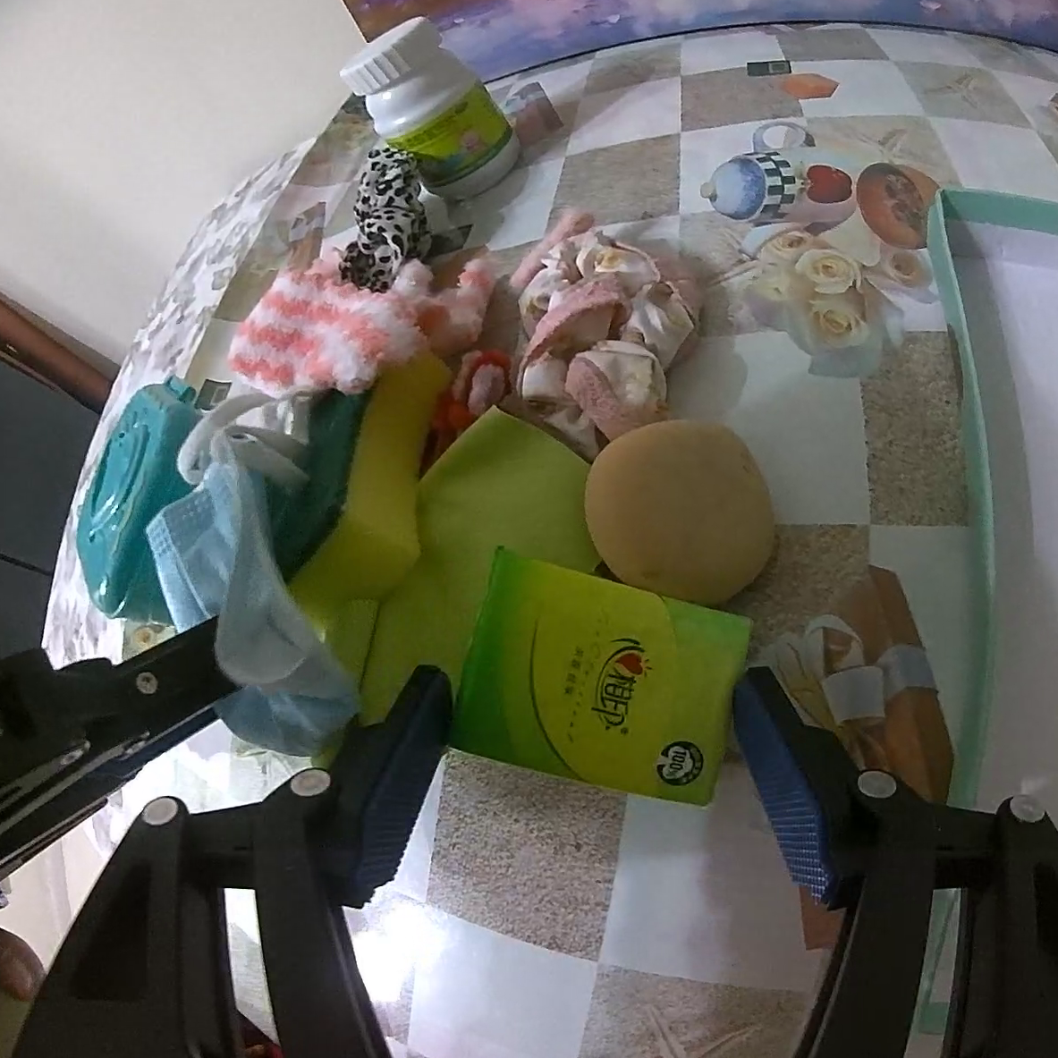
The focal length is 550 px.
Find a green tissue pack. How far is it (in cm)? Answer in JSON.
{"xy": [600, 673], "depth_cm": 11.5}
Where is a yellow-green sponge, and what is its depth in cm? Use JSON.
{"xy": [376, 472], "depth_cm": 14.2}
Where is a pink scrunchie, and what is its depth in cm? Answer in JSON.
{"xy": [609, 347], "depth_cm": 15.6}
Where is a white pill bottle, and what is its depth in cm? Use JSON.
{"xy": [439, 114], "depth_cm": 19.9}
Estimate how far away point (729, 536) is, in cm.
13.2
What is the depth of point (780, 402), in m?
0.157
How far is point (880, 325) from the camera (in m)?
0.151
